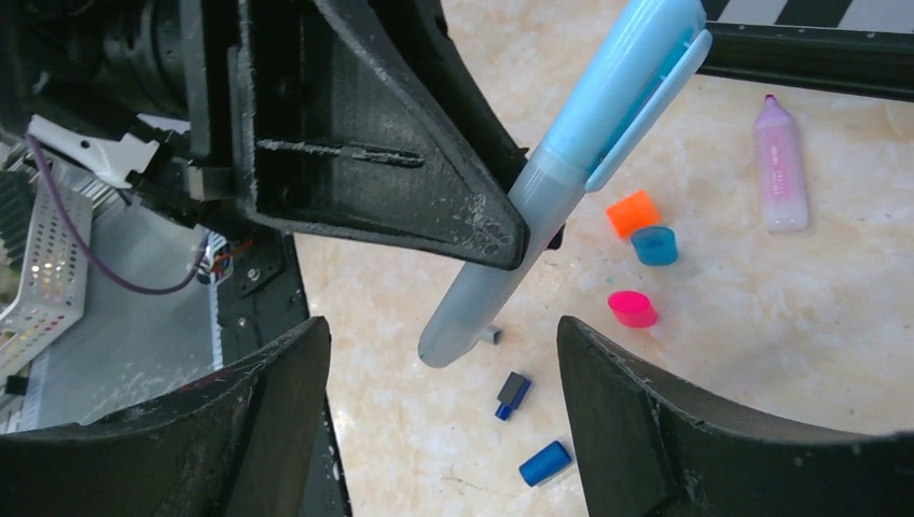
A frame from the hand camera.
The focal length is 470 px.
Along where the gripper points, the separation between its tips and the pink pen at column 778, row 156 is 16 centimetres.
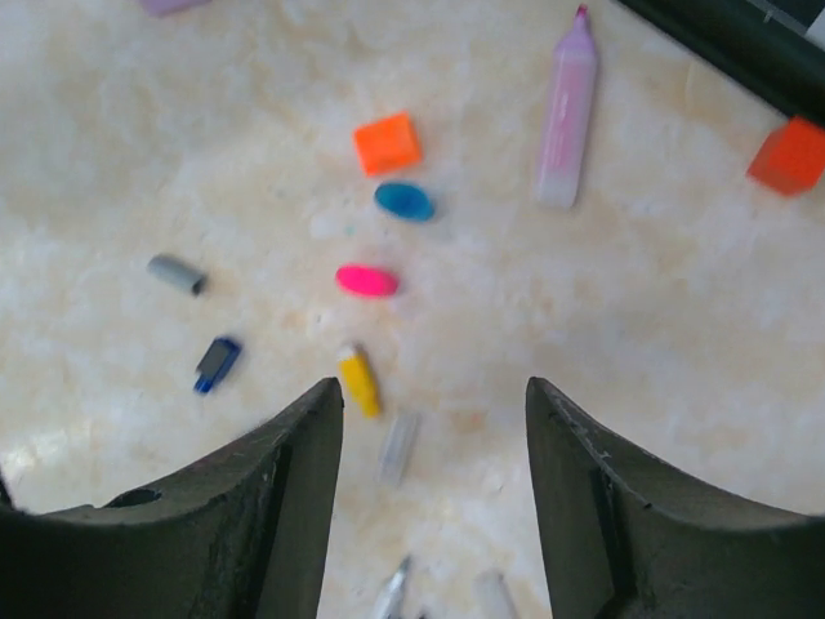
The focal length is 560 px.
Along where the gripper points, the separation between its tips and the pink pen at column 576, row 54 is 20 centimetres.
